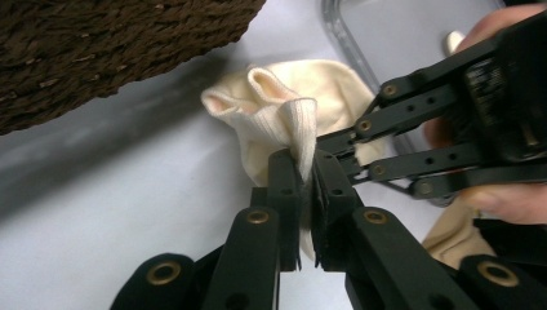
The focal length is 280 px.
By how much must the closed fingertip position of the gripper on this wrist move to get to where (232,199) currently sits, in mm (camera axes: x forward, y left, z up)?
(39, 32, -17)

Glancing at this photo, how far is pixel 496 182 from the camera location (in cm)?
12.3

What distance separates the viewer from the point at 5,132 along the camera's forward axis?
0.104m

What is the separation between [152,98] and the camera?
14.1 centimetres

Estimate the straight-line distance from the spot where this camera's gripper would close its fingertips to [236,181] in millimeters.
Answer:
52

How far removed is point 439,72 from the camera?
0.443 feet

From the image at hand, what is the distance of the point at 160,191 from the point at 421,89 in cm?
13.9

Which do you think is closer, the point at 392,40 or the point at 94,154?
the point at 94,154

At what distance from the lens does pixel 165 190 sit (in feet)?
0.448

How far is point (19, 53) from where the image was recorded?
8.1 centimetres

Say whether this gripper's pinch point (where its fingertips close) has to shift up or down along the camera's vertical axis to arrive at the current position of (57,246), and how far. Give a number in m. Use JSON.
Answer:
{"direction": "down", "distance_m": 0.030}

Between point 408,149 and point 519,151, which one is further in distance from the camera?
point 408,149

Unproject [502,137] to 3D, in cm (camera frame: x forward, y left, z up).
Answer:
(12.1, -9.9, 0.8)

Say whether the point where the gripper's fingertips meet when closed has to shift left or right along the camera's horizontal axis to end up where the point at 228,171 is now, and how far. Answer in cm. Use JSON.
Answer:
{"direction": "left", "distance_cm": 3.4}

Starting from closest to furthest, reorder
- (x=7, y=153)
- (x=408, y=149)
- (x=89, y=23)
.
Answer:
(x=89, y=23) → (x=7, y=153) → (x=408, y=149)

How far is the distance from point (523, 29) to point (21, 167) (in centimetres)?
20.7

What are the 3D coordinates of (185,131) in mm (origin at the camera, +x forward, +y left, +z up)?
(146, 46, 12)

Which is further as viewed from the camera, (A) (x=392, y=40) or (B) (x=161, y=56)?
(A) (x=392, y=40)

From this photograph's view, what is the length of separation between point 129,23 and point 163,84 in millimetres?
50

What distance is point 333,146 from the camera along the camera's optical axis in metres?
0.138

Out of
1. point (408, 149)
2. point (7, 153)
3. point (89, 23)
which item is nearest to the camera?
point (89, 23)

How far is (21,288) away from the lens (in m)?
0.107

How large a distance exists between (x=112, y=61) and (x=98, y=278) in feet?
0.296

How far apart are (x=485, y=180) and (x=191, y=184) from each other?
138 mm

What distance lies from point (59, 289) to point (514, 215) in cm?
19.3

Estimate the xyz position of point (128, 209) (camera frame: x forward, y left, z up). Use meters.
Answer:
(0.128, 0.067, -0.025)

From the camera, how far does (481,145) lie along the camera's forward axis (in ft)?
0.417
